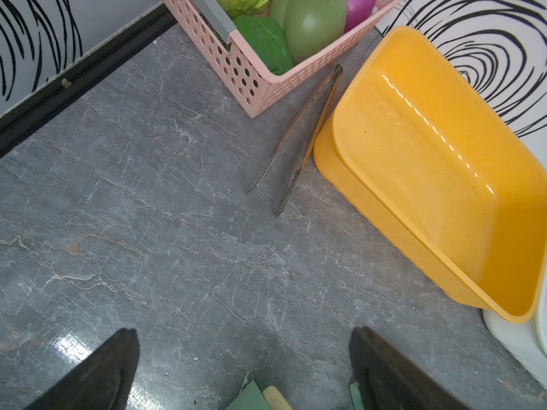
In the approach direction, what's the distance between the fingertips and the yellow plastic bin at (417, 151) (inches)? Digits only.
12.3

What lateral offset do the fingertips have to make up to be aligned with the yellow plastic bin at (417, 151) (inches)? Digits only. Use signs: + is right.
+11.3

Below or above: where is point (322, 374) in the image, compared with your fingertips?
below

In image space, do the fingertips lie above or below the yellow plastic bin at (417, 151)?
below

